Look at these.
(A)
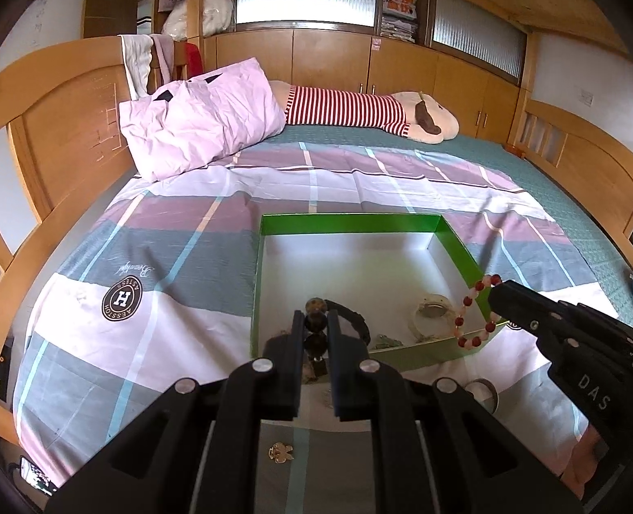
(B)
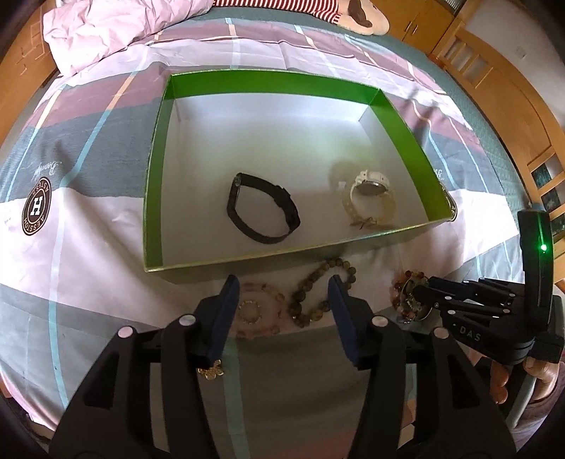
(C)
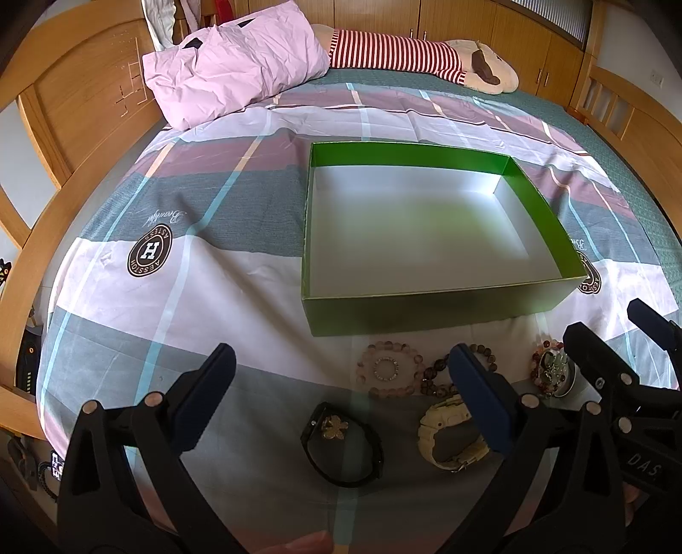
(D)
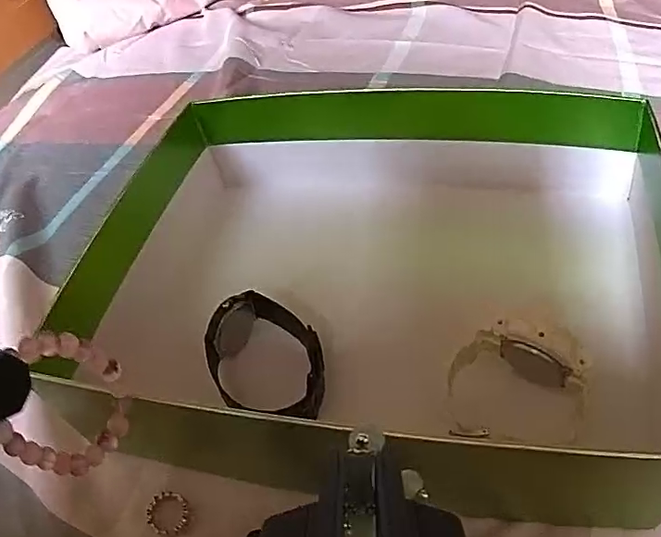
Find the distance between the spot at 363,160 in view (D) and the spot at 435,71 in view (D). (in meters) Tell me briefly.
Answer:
About 0.166 m.
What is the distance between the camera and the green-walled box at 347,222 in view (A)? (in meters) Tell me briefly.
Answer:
It's 0.354 m away.
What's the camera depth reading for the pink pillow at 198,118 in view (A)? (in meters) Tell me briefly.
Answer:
0.556 m, roughly.
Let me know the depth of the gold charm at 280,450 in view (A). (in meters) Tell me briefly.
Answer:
Maybe 0.181 m.
